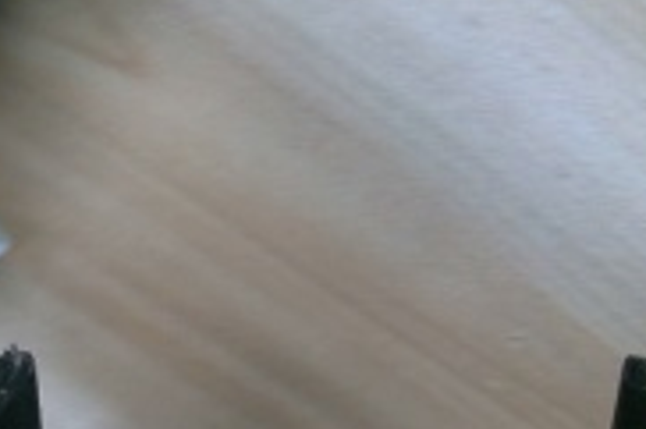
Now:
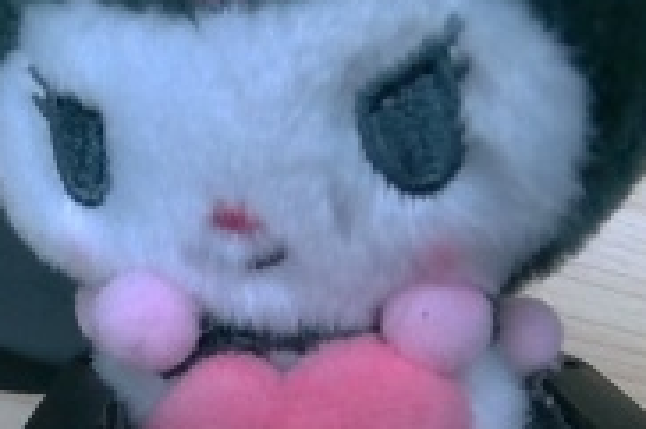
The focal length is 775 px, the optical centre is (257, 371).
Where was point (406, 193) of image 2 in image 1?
moved
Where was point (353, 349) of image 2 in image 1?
moved
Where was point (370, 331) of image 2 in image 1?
moved
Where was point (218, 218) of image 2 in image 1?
out of view
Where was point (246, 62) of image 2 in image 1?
out of view
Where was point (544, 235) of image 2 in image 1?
moved
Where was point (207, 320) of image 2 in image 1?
moved
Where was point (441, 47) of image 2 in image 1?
out of view
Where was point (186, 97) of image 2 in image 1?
out of view
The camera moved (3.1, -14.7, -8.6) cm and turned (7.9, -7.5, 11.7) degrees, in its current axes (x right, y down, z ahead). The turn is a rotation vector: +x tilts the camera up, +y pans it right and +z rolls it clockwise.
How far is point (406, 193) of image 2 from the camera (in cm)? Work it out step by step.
In image 1: it moved, so can't triangulate
Depth ≈ 6.7 cm
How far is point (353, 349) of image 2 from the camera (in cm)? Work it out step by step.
In image 1: it moved, so can't triangulate
Depth ≈ 7.8 cm
